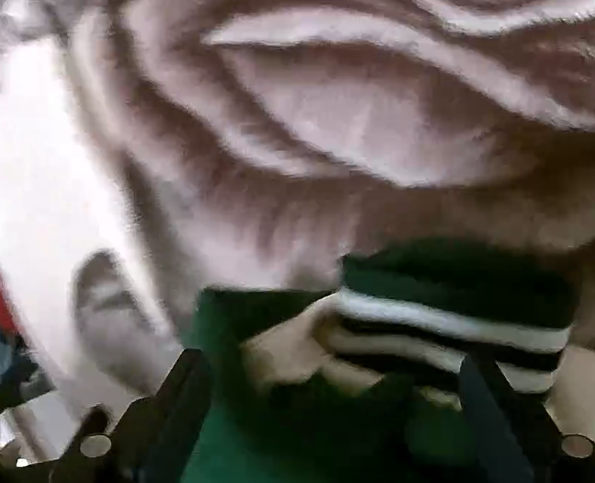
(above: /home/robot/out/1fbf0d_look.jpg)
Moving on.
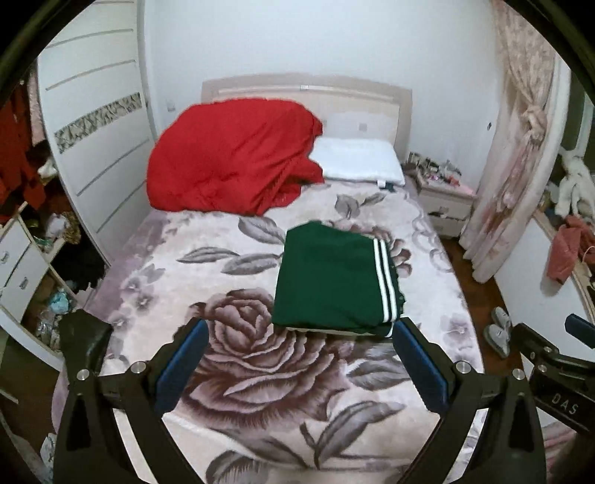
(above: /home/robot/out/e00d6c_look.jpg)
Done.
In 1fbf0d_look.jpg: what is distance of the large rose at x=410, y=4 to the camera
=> 0.205m, roughly.
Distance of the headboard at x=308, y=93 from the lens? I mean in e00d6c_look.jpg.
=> Approximately 1.112m.
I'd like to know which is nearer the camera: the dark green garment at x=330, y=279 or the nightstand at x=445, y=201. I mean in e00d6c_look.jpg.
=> the dark green garment
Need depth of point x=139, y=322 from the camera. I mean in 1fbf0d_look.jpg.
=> About 0.347m.
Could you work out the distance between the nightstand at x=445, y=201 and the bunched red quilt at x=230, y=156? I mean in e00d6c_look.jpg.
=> It's about 1.289m.
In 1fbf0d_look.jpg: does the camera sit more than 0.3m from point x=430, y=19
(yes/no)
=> no
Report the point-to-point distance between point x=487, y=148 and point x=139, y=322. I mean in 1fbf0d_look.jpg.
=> Around 0.290m, point to point.
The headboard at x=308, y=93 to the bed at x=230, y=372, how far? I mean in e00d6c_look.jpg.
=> Estimated: 1.411m.
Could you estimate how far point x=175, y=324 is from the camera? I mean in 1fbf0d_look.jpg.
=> Around 0.326m.
